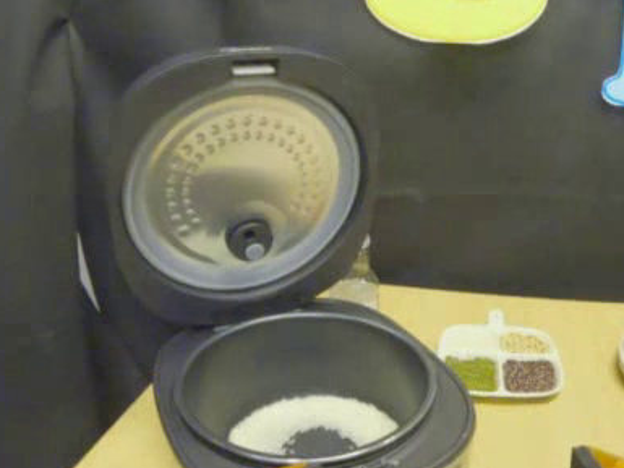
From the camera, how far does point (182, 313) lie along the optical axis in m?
0.47

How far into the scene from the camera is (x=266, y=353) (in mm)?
495

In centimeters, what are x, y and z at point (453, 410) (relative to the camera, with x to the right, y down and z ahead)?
(10.1, 15.4, 36.3)

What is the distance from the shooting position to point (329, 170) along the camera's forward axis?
480 mm

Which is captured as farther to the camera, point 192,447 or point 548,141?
point 548,141

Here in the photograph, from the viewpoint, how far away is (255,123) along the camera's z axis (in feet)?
1.38

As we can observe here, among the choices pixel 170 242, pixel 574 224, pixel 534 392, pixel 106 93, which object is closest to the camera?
pixel 170 242

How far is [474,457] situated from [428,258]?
462mm

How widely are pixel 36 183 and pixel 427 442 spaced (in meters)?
0.81

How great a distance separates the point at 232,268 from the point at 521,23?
0.60m

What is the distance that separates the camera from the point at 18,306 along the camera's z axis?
0.81m

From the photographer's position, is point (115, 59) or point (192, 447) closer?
point (192, 447)

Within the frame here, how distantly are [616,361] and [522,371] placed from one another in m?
0.16

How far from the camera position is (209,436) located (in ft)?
1.12

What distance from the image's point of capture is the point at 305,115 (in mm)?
430

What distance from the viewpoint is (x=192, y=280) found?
46.6 centimetres

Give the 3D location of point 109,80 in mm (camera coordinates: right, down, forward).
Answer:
(-394, -312, 879)
